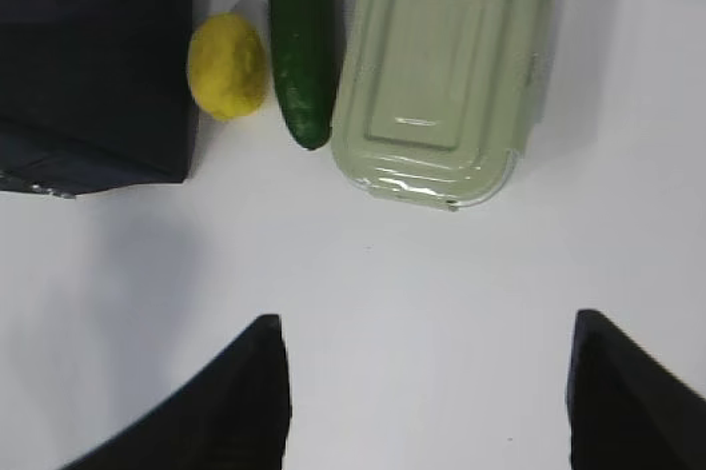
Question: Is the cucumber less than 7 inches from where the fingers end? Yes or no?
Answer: No.

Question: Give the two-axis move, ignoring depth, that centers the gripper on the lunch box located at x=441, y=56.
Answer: Right by 0.5 inches, up by 0.4 inches.

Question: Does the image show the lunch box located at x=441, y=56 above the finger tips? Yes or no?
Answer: Yes.

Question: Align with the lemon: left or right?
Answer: Left.

